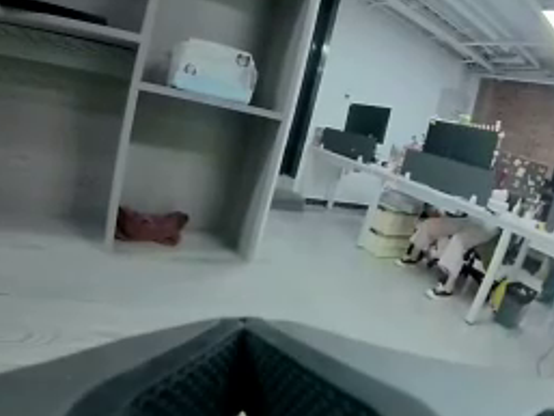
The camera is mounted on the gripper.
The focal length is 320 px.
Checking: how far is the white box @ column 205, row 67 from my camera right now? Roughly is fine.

The estimated depth of the white box @ column 205, row 67 from the camera is 50 cm.

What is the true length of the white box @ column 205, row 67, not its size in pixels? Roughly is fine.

The longest visible dimension of the white box @ column 205, row 67 is 14 cm.

